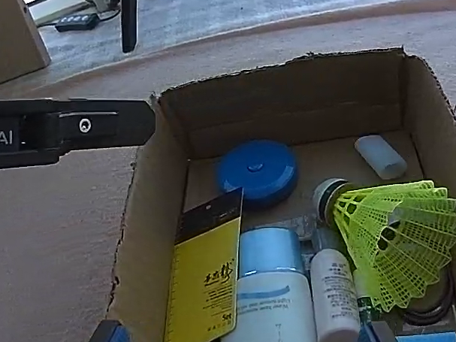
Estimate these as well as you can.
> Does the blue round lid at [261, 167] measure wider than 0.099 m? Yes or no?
no
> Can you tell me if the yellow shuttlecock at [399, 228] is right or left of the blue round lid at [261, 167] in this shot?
right
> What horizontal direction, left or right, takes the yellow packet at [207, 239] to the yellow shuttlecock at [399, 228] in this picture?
right
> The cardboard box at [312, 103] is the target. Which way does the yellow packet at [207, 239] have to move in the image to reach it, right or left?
right
